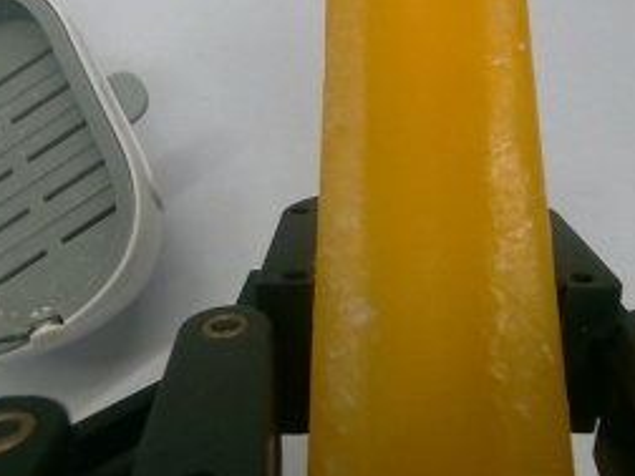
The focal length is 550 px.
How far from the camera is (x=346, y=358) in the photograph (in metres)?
0.070

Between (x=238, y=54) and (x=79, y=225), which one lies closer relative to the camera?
(x=79, y=225)

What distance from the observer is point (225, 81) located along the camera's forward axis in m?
0.243

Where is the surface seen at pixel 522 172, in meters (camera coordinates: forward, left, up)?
(0.076, -0.029, 0.009)

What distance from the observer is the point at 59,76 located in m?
0.199

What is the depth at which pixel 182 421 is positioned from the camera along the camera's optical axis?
61 millimetres

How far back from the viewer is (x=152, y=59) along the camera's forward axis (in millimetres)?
248

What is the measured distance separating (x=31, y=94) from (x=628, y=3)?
25.9 cm

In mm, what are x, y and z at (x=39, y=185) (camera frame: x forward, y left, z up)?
(192, 91, 17)

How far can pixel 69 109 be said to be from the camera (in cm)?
19.5

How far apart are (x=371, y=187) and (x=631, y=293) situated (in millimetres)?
177

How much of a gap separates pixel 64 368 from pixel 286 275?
15.3cm

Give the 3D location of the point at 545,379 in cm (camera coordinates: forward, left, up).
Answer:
(6.6, -2.9, -1.8)

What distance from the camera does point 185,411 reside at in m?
0.063

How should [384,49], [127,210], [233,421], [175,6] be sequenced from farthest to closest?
[175,6]
[127,210]
[384,49]
[233,421]

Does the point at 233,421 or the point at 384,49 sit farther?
the point at 384,49

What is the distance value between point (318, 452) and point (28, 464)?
0.102 feet

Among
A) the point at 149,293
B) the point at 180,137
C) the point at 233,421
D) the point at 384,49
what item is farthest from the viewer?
the point at 180,137

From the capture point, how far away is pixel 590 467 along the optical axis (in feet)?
0.611

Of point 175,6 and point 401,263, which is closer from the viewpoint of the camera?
point 401,263

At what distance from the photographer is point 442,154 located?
0.252 feet

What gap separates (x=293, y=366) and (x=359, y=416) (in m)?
0.020

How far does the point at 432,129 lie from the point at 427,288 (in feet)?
0.077
